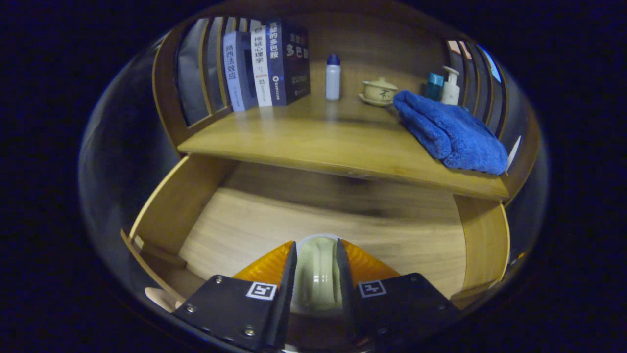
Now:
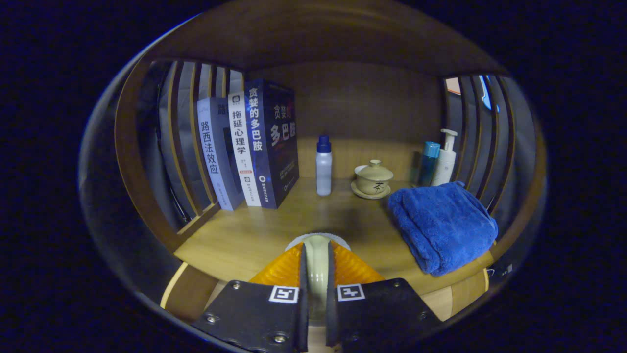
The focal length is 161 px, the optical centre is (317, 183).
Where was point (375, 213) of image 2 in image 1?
[382, 115]
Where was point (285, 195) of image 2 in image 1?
[296, 99]
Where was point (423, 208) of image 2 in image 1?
[425, 102]
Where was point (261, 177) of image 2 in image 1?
[275, 77]
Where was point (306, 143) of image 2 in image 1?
[317, 65]
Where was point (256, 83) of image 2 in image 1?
[276, 19]
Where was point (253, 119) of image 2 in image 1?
[272, 39]
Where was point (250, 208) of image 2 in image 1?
[261, 108]
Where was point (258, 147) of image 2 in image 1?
[275, 55]
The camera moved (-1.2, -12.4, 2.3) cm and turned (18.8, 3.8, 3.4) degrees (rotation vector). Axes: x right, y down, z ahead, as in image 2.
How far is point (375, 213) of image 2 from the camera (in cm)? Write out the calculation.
Same point in image 1: (382, 115)
Lens distortion: too large to triangulate
Depth ≈ 28.0 cm
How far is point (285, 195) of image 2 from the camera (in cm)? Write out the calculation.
Same point in image 1: (296, 99)
Lens distortion: too large to triangulate
Depth ≈ 34.0 cm
